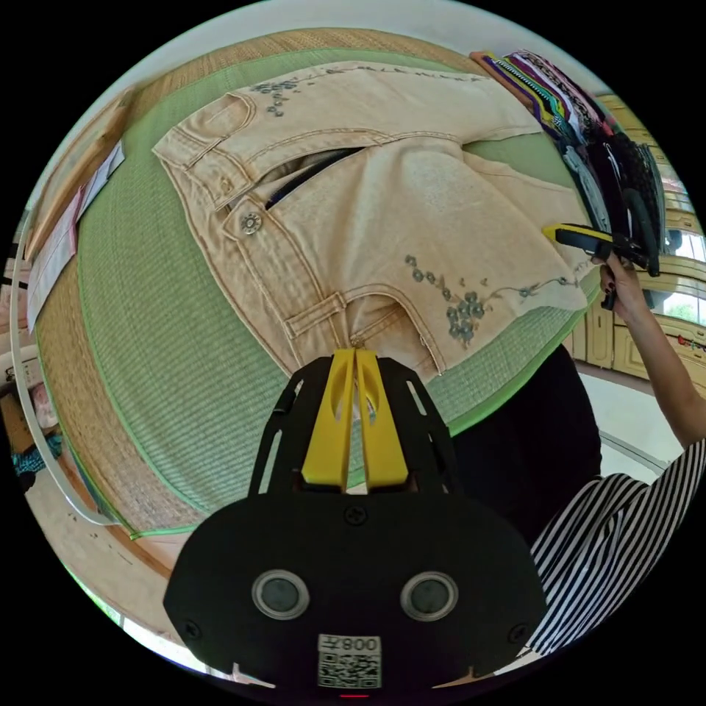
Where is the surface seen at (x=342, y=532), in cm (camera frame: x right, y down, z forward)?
(-0.4, 4.5, 4.3)

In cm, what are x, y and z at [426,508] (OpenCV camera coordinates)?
(1.9, 4.2, 4.7)

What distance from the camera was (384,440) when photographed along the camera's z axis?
0.074m

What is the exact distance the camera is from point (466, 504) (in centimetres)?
4.7

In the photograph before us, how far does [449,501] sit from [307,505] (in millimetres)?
41

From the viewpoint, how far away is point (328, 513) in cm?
4.7

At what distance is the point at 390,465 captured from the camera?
6.5cm

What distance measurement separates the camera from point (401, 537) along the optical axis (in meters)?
0.041

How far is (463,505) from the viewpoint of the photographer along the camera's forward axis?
47 mm

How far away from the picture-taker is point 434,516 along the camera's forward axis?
0.148 ft

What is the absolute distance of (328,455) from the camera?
6.8 cm

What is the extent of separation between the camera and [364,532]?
0.141ft

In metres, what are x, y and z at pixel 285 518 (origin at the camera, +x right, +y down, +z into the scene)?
(-0.020, 0.044, 0.045)
